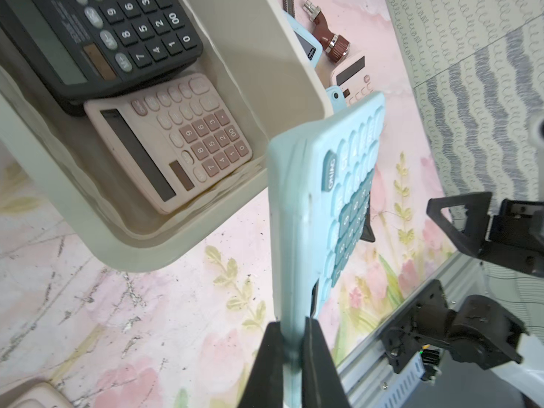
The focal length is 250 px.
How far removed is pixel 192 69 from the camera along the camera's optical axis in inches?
12.42

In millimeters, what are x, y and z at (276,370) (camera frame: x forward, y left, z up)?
(72, -2, -44)

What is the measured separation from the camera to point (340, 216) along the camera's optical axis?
11.7 centimetres

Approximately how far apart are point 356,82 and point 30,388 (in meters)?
0.54

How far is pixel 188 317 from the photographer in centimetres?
29.4

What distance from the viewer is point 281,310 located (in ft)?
0.28

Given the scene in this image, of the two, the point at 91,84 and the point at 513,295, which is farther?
the point at 513,295

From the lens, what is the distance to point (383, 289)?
0.44m

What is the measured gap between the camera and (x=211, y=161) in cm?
29.9

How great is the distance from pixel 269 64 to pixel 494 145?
57.7 cm

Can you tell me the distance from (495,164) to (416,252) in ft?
0.93

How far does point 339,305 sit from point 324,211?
1.128 ft

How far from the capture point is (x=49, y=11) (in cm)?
22.7

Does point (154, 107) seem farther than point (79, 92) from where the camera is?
Yes

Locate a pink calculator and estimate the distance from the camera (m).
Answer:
[171,139], 0.280 m

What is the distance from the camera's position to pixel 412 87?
0.63 meters

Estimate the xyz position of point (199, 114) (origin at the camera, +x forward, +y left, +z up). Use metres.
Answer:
(0.302, 0.085, 0.100)

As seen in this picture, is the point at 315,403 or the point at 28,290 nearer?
the point at 315,403
